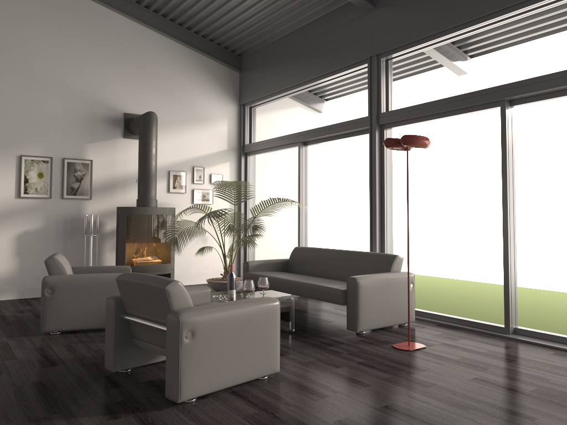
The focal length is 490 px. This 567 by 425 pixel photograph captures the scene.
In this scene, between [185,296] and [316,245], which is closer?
[185,296]

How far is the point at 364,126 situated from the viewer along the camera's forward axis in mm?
6120

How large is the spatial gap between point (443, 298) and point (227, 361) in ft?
14.7

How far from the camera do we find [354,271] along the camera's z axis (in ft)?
17.9

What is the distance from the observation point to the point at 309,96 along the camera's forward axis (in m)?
9.54

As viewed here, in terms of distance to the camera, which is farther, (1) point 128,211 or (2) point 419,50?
(1) point 128,211

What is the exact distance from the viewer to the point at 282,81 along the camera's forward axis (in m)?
7.56

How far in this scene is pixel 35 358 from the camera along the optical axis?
3778mm

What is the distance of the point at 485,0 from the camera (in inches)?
187

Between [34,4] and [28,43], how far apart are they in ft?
1.90

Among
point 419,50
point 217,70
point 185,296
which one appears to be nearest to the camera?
point 185,296

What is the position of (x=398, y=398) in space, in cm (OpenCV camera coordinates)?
(70, 124, 298)

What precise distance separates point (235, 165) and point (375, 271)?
13.1 ft

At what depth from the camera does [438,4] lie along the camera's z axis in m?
5.21

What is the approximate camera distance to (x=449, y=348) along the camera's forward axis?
413 centimetres

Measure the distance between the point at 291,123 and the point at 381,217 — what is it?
12.7ft

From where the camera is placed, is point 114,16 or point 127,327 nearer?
point 127,327

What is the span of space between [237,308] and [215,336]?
0.77 feet

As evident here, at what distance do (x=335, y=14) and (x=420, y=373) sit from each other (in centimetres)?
482

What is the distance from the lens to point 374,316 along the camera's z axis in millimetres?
4672

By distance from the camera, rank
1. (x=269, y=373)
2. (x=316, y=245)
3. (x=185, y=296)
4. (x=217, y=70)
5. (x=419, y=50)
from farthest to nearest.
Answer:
(x=316, y=245) > (x=217, y=70) > (x=419, y=50) > (x=269, y=373) > (x=185, y=296)

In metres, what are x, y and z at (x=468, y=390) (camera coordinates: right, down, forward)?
(1.17, 1.25, 3.11)

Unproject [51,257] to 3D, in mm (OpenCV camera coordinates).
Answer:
(-2215, 613, 4690)
